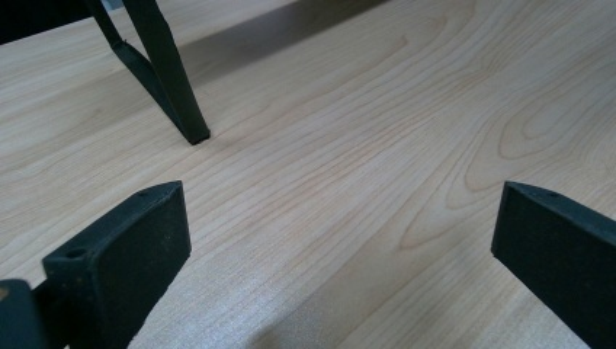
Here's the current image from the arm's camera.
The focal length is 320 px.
1. Which of the two, the spot at pixel (510, 130) or the spot at pixel (186, 330), is further from the camera?
(A) the spot at pixel (186, 330) (B) the spot at pixel (510, 130)
B
2. Please tell me the depth of the wooden tabletop at (349, 146) as seen from the camera.
(A) 26.8 cm (B) 18.3 cm (C) 39.3 cm
B
3. What is the depth value of the spot at pixel (430, 98)?
(A) 9.4 cm (B) 20.5 cm
B
4. Say the depth of the spot at pixel (356, 54).
(A) 14.6 cm (B) 25.4 cm
B
5. What's the depth of the spot at pixel (253, 61) in this frame?
(A) 13.0 cm (B) 26.7 cm
B
